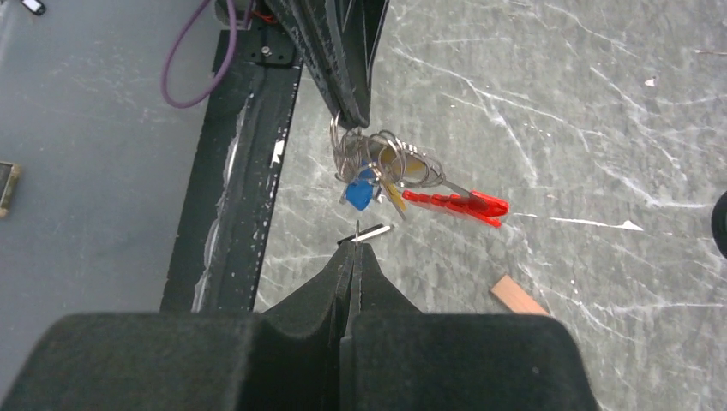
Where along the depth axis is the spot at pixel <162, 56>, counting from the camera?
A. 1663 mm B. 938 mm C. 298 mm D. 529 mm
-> D
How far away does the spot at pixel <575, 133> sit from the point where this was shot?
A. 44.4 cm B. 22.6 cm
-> A
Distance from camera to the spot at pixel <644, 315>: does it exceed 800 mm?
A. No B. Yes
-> A
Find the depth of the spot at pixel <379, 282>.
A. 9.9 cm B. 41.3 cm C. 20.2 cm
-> A
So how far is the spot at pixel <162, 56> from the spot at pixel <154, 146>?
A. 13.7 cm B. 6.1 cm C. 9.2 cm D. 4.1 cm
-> A
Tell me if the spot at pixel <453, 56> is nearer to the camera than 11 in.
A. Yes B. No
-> B
